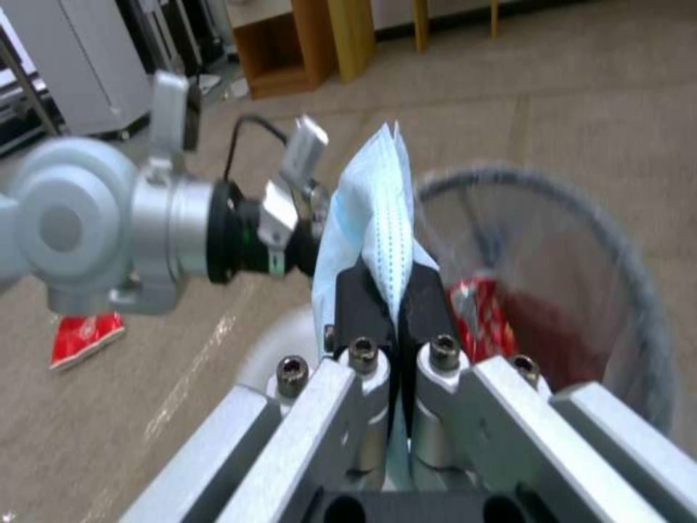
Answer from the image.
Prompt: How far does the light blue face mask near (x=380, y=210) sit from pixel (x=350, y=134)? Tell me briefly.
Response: It's about 121 centimeters.

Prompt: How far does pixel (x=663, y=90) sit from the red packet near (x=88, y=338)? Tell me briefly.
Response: It's about 155 centimeters.

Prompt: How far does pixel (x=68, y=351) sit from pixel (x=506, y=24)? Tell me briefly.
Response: It's about 185 centimeters.

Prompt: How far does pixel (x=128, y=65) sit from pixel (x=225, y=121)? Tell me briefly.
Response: It's about 88 centimeters.

